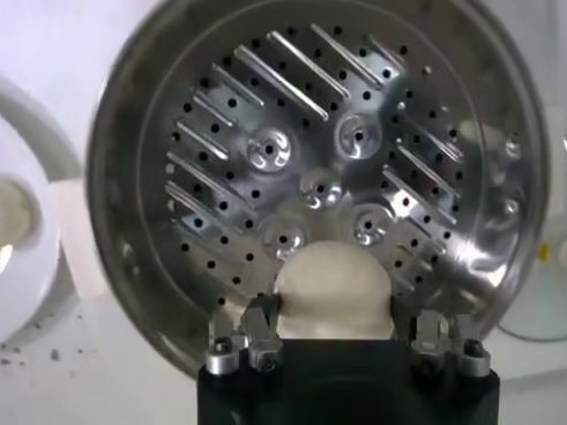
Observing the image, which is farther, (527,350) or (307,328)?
(527,350)

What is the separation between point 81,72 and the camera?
0.425 meters

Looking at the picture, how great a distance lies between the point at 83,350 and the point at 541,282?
599 millimetres

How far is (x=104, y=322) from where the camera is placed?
1.564 feet

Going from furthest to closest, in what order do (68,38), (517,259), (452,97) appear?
(68,38), (452,97), (517,259)

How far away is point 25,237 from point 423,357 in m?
0.450

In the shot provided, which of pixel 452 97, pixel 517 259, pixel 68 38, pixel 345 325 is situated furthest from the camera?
pixel 68 38

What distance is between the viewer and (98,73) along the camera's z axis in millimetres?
427

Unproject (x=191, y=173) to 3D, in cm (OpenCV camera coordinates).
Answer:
(-7.0, -3.0, 30.4)

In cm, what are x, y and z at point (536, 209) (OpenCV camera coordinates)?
(17.4, -0.2, 24.7)

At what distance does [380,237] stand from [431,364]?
18.2cm

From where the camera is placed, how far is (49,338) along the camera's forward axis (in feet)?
1.560

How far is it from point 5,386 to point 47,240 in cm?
19.9

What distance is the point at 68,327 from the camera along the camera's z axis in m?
0.474

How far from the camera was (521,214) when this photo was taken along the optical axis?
0.262 m

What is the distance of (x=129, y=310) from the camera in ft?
0.834

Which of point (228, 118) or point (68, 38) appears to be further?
point (68, 38)

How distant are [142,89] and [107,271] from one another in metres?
0.121

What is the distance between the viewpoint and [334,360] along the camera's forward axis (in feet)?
0.496

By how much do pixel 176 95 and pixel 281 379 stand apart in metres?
0.221

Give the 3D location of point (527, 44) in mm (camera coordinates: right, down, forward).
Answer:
(302, -208, 448)

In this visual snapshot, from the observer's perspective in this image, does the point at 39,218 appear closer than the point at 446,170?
No

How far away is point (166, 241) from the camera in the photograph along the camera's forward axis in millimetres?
305
